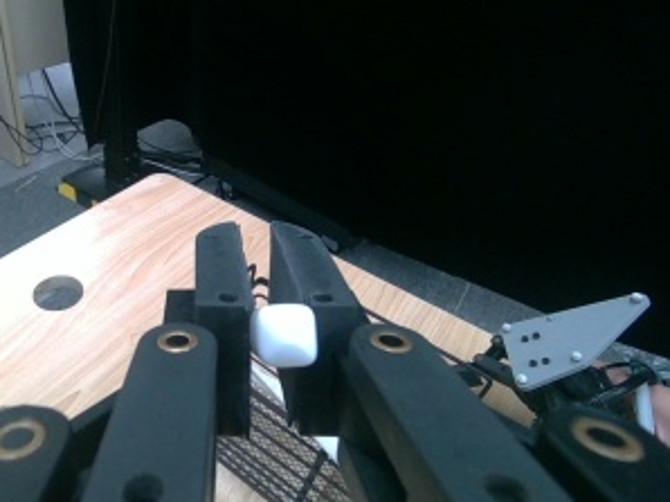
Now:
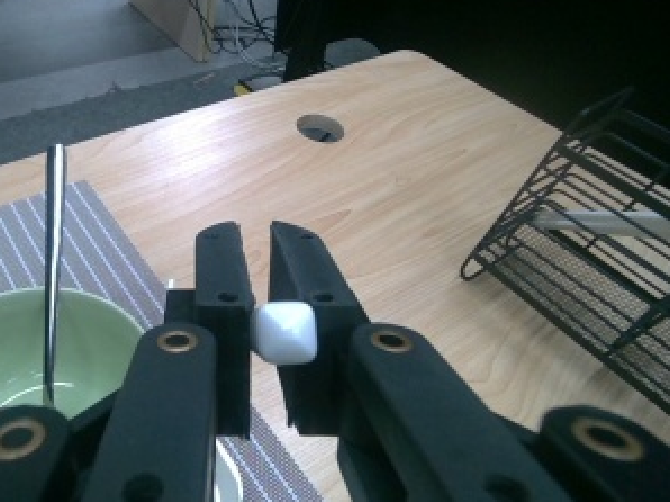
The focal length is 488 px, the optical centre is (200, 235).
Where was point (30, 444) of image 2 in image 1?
on the gripper
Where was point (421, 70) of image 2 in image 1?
[168, 195]
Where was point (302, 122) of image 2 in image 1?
[41, 289]
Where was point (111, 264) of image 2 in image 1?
out of view
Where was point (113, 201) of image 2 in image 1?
out of view
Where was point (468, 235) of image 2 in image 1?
hidden
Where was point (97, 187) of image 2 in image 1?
out of view
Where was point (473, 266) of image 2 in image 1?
hidden
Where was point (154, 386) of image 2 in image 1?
on the gripper
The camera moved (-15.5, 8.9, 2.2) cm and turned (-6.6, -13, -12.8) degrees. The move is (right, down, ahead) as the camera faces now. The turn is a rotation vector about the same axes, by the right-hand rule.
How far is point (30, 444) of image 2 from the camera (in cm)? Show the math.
In image 1: it moves with the camera, so can't triangulate
Depth by eye ≈ 5.6 cm
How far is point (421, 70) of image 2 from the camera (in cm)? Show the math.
In image 1: (168, 195)
Lens distortion: small
With the camera's turn undone = (168, 195) rotated by (6.6, 13, 12.8) degrees = (296, 143)
Shift in x = 296 - 421 = -125 px
Pixels from centre = 296 - 200 = 96 px
Depth = (focal length × move right - pixels from centre × move ahead) / shift = (488 × (-15.5) - 96 × 2.2) / (-125) = (-7564 - 211.2) / (-125) = -7775.2 / (-125) = 62.2 cm
